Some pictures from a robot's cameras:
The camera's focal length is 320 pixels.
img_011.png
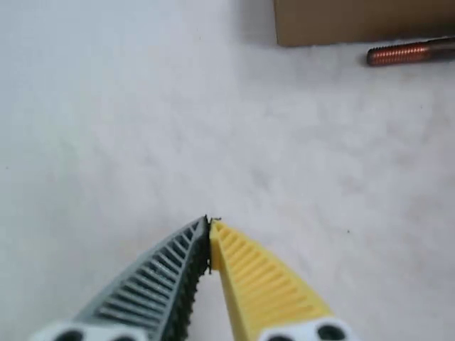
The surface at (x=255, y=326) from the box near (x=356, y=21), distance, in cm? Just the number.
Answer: 19
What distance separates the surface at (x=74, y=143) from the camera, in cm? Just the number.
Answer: 26
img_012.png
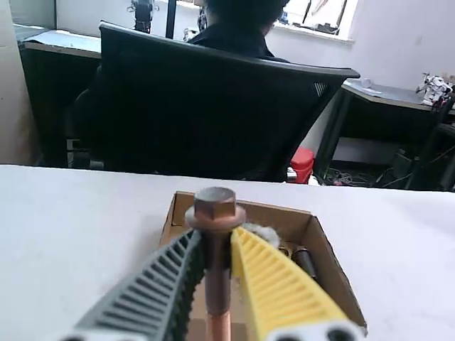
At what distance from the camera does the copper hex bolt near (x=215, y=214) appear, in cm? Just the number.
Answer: 12
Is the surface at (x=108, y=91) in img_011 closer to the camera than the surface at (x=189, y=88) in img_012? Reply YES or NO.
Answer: YES
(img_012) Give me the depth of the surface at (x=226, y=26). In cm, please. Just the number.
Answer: 61
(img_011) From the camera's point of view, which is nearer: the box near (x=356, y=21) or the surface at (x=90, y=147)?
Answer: box near (x=356, y=21)
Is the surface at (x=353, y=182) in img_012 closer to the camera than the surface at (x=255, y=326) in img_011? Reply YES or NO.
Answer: NO
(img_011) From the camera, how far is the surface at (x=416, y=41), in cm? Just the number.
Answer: 20
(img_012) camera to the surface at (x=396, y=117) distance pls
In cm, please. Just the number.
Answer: 194
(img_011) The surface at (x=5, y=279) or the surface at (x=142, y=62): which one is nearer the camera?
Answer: surface at (x=5, y=279)
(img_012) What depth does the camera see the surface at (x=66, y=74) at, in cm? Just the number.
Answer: 145
